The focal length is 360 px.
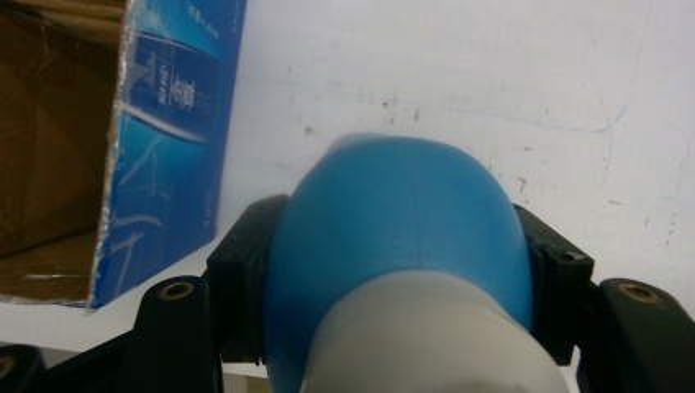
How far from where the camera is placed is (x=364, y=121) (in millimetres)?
338

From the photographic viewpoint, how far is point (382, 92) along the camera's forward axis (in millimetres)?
336

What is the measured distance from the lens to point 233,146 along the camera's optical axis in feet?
1.105

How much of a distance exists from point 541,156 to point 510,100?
63mm

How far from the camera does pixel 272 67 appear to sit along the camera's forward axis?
0.330m

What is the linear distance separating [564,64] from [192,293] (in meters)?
0.385

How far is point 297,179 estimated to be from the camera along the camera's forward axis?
0.343 metres

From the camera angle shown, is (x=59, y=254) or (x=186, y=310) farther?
(x=59, y=254)

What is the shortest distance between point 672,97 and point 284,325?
44.1 cm

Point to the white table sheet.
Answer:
(492,99)

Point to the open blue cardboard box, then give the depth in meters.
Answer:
(164, 164), 0.222 meters

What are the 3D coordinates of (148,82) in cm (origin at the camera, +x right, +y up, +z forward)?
(-10.5, 6.0, 18.7)

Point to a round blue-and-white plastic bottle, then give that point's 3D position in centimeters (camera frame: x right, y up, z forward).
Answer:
[397,238], at (1.0, -0.8, 7.2)

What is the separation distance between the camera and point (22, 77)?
221 mm

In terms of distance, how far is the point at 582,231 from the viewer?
0.358 metres

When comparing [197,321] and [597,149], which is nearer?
[197,321]

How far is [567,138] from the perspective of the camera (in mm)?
345

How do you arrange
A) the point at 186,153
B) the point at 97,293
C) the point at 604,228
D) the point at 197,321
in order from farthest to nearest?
1. the point at 604,228
2. the point at 186,153
3. the point at 97,293
4. the point at 197,321

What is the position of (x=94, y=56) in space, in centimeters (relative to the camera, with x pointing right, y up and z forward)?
(-19.7, 10.9, 27.4)
